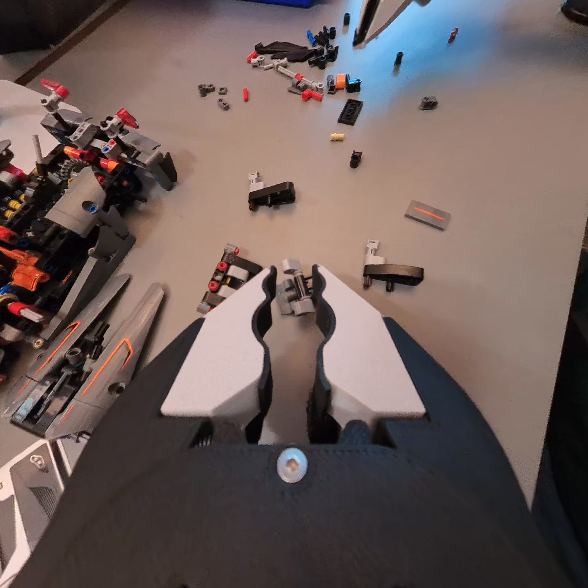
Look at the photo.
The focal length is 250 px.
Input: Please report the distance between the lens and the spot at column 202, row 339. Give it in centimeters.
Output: around 8.4 centimetres
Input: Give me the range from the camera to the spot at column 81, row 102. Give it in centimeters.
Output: around 27.5 centimetres
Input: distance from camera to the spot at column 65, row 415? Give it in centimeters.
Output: around 14.4 centimetres
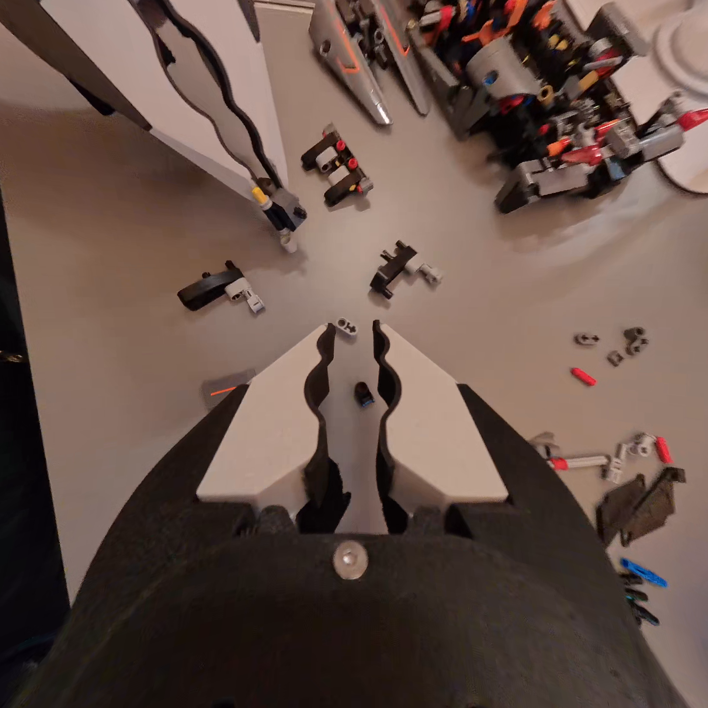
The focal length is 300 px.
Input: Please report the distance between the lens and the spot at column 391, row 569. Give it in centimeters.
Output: around 4.8 centimetres
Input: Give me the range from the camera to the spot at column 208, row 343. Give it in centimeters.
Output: around 18.8 centimetres
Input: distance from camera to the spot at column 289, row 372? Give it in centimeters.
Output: around 9.8 centimetres
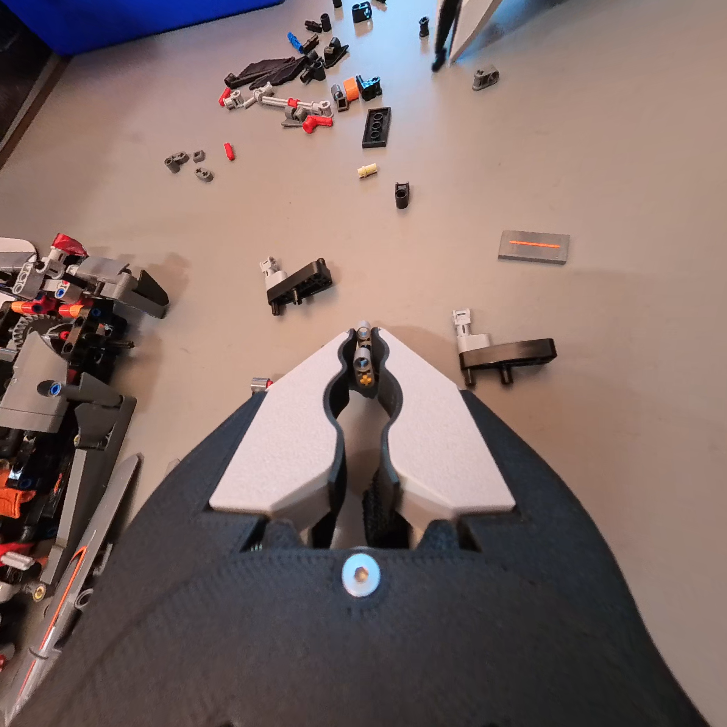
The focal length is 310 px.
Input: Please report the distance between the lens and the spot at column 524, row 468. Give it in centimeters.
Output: around 7.1 centimetres
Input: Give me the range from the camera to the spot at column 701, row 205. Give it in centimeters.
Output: around 15.0 centimetres
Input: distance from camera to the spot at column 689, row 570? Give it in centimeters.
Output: around 11.3 centimetres
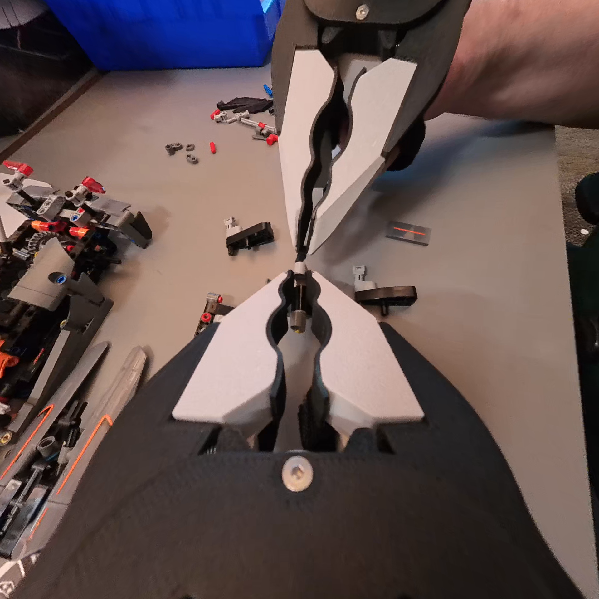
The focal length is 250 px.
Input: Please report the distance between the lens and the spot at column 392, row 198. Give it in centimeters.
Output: around 22.1 centimetres
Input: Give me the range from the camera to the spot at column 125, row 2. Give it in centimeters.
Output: around 30.4 centimetres
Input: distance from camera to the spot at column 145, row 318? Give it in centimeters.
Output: around 19.3 centimetres
